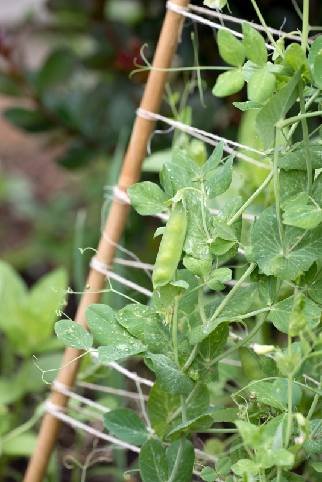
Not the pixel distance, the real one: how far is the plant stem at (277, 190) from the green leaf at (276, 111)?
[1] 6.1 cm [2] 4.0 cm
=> [1]
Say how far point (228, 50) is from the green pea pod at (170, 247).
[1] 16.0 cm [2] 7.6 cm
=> [1]
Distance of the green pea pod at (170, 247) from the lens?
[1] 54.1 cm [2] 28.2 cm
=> [1]
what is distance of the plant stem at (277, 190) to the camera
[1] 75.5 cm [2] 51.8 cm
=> [2]
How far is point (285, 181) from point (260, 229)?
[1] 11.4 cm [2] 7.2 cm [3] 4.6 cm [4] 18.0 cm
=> [3]
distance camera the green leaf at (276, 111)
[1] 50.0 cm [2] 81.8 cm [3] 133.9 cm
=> [1]
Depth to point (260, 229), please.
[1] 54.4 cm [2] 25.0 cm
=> [1]
